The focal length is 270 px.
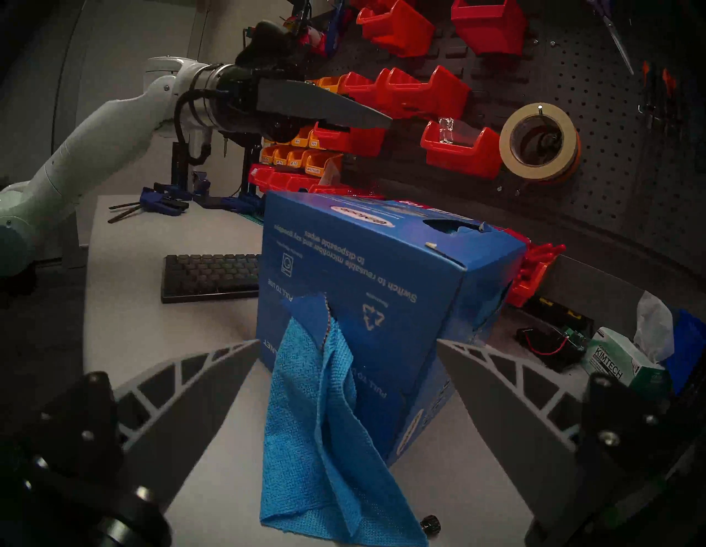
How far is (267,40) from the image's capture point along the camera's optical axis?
0.226m

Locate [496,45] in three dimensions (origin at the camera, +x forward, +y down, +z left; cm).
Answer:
(41.6, -42.7, -27.9)

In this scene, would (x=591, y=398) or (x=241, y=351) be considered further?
(x=241, y=351)

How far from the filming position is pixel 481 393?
0.079m

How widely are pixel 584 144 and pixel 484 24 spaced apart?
0.881 ft

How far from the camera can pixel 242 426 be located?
0.696 ft

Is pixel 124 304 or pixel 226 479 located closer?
pixel 226 479

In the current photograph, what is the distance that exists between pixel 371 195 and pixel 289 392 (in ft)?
1.887

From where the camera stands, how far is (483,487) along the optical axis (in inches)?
7.58

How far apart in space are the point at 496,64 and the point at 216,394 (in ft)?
2.264

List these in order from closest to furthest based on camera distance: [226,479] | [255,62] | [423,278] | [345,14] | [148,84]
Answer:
1. [423,278]
2. [226,479]
3. [255,62]
4. [148,84]
5. [345,14]

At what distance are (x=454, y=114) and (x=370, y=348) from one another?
0.539 meters

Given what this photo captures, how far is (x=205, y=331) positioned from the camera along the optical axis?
311mm

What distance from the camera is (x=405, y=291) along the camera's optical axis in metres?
0.153

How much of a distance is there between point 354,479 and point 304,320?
117mm

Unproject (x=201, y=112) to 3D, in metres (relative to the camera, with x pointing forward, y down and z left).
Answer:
(0.260, -0.170, 0.157)

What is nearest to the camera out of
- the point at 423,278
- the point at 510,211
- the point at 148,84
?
the point at 423,278

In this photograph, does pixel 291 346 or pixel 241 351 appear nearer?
pixel 241 351

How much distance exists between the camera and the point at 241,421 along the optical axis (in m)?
0.217

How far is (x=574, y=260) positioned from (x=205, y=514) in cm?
60.8

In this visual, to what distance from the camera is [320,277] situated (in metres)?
0.200

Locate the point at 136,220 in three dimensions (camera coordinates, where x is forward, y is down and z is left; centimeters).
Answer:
(62.8, -13.1, 54.7)

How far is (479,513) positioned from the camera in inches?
6.70
